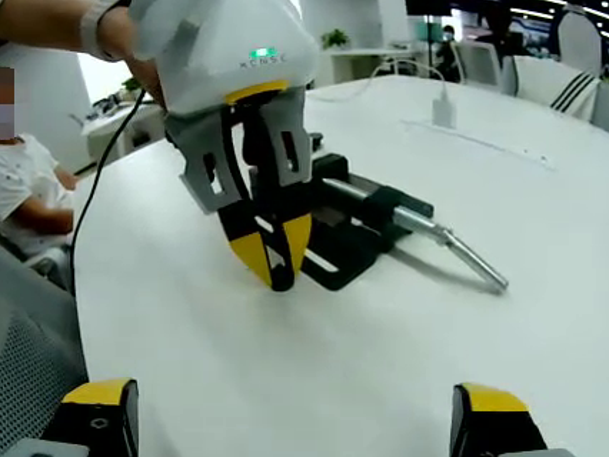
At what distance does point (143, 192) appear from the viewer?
40.9cm

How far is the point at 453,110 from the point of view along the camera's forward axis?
0.46 meters

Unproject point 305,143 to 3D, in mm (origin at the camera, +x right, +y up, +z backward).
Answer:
(1, 54, -186)

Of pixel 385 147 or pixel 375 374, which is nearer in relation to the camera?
pixel 375 374

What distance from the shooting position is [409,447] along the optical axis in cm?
11.3

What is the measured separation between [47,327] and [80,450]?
241mm

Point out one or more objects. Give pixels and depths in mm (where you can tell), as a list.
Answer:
- person (15, 187)
- vise (356, 242): 215 mm

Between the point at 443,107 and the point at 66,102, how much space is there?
14.157ft

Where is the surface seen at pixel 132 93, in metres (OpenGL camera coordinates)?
(-1.773, 1.448, -2.581)

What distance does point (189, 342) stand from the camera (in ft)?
0.60

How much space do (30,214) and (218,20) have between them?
38.05 inches

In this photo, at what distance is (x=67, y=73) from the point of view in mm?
2659

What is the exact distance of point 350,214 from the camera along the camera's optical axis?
24.0 centimetres

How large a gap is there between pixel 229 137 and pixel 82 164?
14.540ft

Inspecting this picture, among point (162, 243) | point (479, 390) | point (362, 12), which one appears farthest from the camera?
point (362, 12)

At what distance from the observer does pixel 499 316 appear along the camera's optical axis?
0.17 metres

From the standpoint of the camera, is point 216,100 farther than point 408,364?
No

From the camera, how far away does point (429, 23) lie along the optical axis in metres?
2.99
